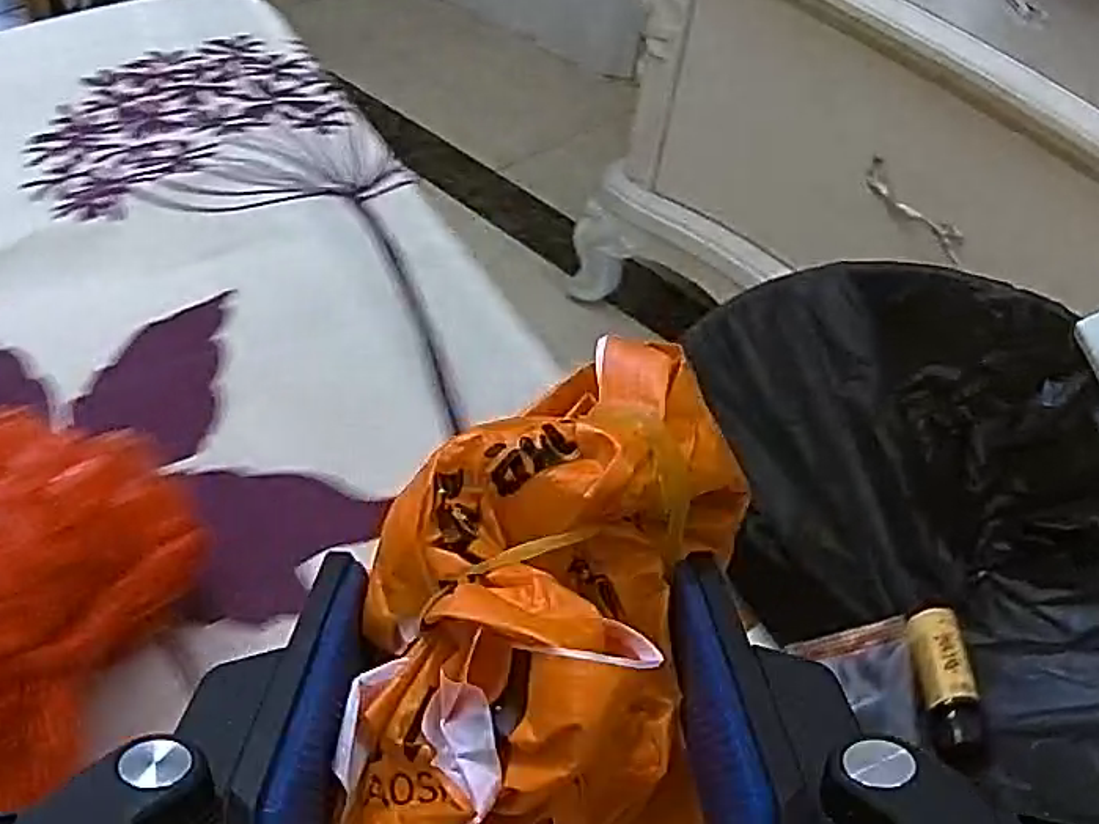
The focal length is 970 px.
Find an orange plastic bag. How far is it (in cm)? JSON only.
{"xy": [524, 821], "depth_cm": 8.7}
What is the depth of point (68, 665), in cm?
14.1
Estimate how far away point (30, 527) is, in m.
0.14
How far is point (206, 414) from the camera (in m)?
0.21
